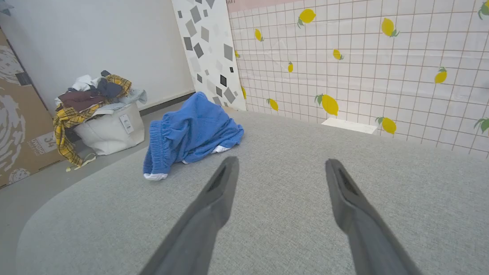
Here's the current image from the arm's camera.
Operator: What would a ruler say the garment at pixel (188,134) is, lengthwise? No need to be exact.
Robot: 137 millimetres.
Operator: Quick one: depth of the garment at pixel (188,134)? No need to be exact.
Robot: 345 millimetres.
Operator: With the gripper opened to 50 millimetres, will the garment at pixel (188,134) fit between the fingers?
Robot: No.
